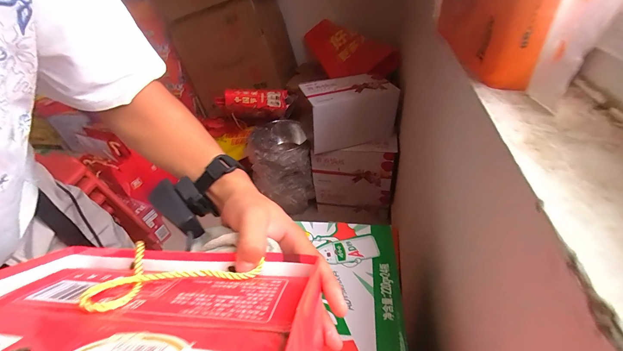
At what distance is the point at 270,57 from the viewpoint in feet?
4.135

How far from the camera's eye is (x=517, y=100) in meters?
0.289

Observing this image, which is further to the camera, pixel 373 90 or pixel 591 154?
pixel 373 90

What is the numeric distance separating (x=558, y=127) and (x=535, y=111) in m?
0.035

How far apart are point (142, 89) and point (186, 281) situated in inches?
9.34

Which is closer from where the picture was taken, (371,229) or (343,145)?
(371,229)

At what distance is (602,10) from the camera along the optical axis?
0.218 m

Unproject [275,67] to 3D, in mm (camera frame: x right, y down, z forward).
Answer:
(-168, -500, 1277)

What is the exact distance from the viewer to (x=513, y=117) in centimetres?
26.3

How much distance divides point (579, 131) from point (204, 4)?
1391 mm

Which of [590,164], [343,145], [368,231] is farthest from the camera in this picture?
[343,145]

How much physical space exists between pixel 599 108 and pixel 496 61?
0.136 m

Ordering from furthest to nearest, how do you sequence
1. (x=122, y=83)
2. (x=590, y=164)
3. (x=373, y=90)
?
(x=373, y=90) → (x=122, y=83) → (x=590, y=164)

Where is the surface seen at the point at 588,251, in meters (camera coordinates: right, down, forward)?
(0.157, 0.043, 0.157)

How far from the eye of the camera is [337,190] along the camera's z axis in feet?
4.224

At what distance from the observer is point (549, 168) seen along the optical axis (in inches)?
8.15

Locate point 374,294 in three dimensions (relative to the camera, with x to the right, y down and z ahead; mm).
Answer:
(90, 170, 396)

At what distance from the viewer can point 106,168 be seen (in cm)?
123.2

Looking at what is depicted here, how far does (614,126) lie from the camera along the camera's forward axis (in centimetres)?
24.3

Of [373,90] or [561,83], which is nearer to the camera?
[561,83]

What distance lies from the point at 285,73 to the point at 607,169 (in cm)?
123.3

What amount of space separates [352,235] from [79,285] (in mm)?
370

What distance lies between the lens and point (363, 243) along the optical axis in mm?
463
